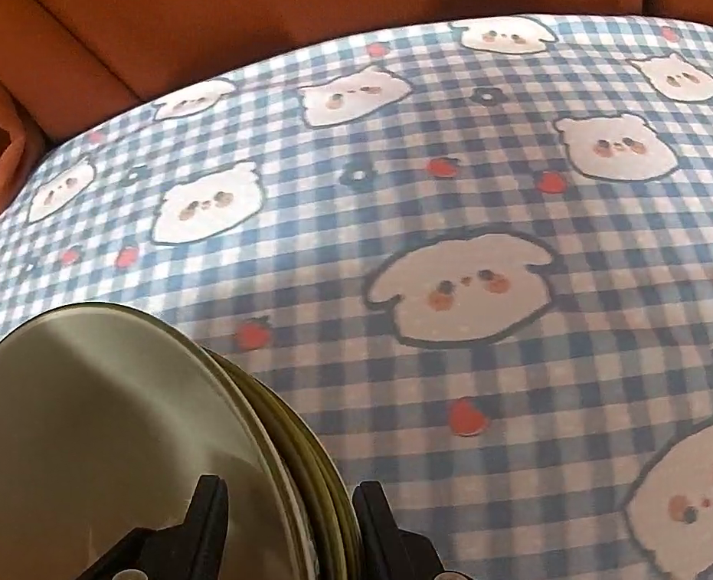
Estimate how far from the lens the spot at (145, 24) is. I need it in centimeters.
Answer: 41.2 centimeters.
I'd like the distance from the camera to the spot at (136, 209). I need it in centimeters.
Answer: 39.6 centimeters.
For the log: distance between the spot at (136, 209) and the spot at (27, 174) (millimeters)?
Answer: 258 millimeters.
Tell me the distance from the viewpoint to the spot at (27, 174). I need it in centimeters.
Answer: 49.7 centimeters.
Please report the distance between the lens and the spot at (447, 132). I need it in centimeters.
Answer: 36.2 centimeters.
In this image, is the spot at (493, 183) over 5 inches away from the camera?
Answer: Yes.
